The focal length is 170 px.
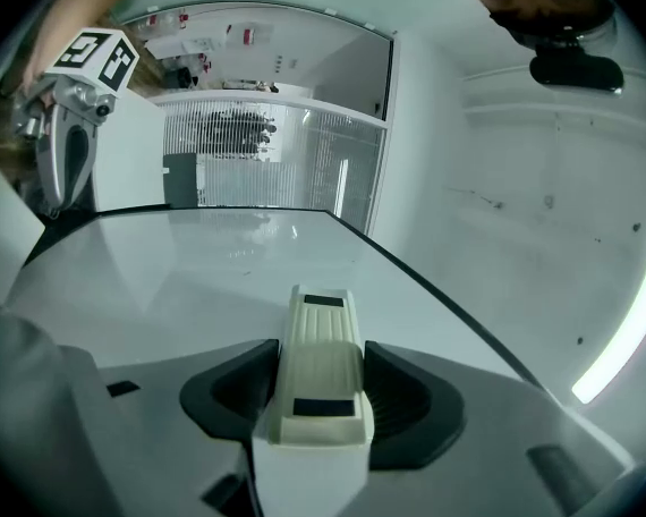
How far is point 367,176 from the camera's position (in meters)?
1.337

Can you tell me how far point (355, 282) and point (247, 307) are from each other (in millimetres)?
139

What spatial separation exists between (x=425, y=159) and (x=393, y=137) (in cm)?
45.8

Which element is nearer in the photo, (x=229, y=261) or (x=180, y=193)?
(x=229, y=261)

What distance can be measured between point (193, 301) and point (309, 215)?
0.443 m

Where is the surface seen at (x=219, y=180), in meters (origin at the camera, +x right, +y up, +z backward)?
(-0.714, 0.536, -1.022)

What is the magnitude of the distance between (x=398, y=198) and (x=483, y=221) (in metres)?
0.955

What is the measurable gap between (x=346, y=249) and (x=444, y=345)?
0.229 metres

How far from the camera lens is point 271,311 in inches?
6.49

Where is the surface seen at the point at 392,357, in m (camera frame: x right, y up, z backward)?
(0.034, -0.049, -0.074)

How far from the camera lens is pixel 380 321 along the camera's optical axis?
169 mm

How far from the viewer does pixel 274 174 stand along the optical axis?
1.129 m

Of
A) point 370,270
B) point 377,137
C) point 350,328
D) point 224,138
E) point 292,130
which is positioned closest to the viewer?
point 350,328

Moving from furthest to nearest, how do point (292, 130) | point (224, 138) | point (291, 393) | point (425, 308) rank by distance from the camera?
point (292, 130), point (224, 138), point (425, 308), point (291, 393)

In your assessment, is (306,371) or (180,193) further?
(180,193)

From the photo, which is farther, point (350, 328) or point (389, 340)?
point (389, 340)

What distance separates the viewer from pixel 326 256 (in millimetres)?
293

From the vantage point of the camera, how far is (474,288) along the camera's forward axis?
162.1 centimetres

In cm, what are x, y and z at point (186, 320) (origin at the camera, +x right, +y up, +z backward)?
(-13.0, -5.8, -13.3)

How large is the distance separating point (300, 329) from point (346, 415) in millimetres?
52

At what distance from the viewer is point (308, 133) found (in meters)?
1.069

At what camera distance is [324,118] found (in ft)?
3.436

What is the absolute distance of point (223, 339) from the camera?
125 millimetres
